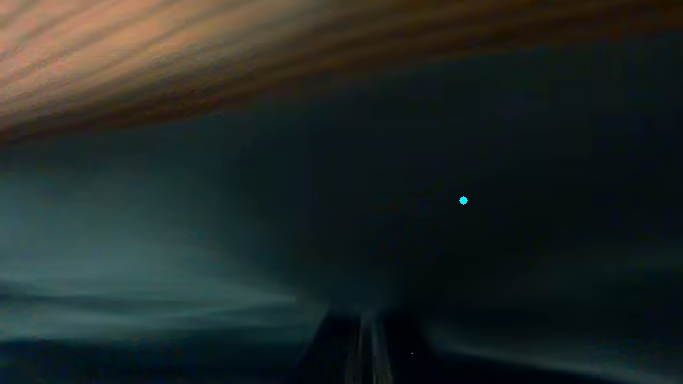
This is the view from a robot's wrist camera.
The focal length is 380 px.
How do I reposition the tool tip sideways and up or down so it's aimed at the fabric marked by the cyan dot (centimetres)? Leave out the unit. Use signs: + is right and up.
(+2.0, +3.6)
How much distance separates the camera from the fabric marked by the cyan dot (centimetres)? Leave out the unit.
7.5
